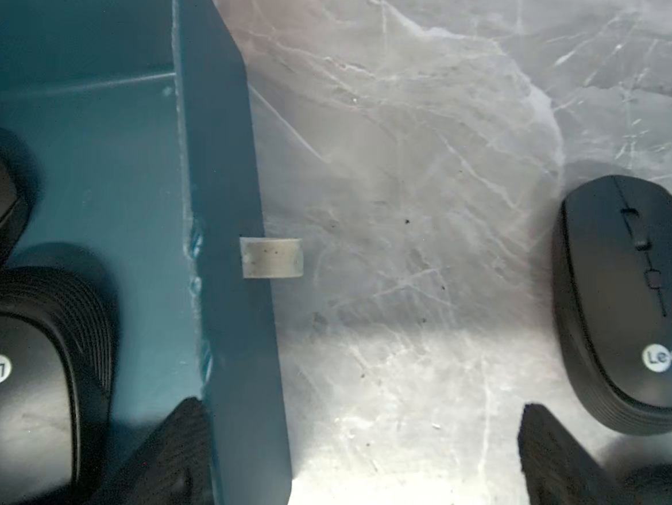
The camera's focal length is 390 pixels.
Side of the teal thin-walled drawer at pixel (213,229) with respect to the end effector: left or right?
left
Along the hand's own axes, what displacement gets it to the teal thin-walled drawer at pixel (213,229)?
left: 2.1 inches, up: 1.1 inches and forward: 1.6 inches
